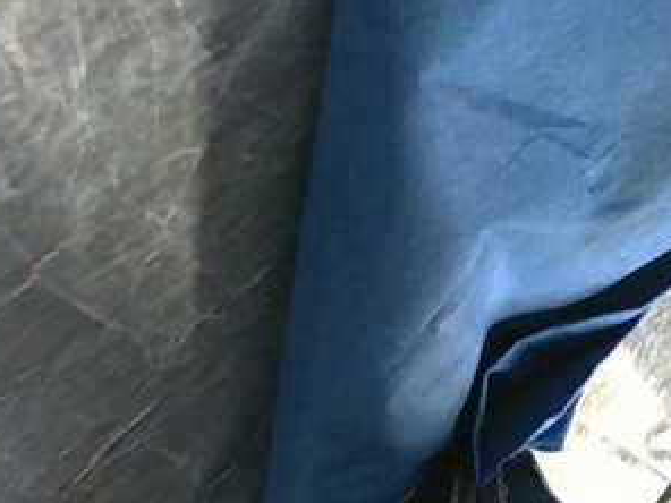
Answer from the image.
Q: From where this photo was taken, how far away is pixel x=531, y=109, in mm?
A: 83mm
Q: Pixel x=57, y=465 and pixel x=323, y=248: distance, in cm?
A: 3.2cm
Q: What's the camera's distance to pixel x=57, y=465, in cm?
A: 8.7cm
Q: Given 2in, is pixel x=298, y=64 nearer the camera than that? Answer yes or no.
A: no
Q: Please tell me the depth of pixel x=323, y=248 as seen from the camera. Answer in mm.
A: 86mm
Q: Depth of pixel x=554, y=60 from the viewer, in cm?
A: 8.1cm
